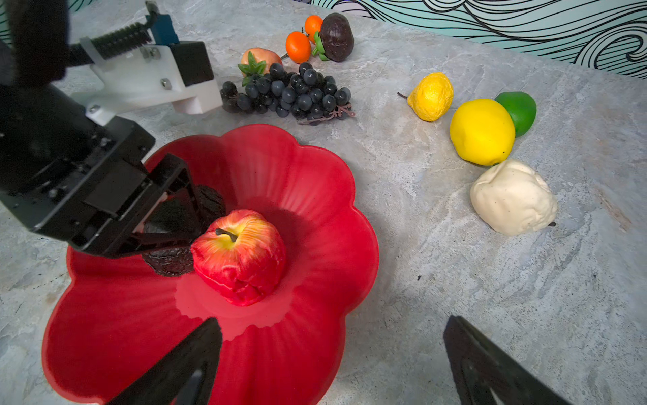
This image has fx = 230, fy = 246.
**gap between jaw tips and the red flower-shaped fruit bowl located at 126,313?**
19.8 centimetres.

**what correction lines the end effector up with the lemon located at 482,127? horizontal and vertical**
Right: 17.5 centimetres, up: 3.9 centimetres.

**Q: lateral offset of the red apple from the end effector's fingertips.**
Left: 6.7 centimetres.

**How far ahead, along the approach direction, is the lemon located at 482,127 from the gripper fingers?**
20.6 centimetres.

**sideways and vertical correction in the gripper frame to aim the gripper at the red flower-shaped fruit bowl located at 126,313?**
Left: 16.9 centimetres, down: 7.6 centimetres.

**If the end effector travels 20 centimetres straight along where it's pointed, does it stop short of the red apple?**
No.

